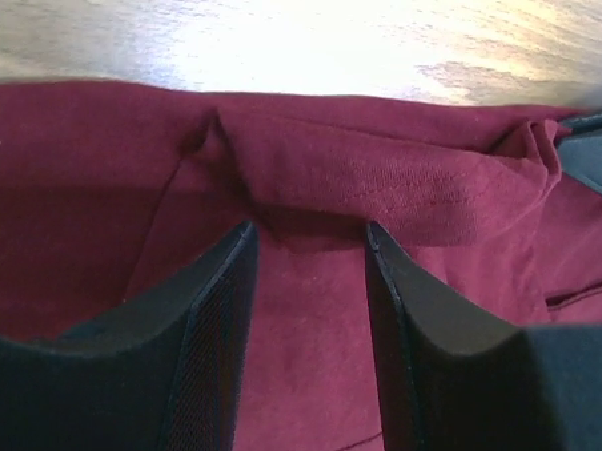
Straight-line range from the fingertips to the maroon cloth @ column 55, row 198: 66 millimeters.
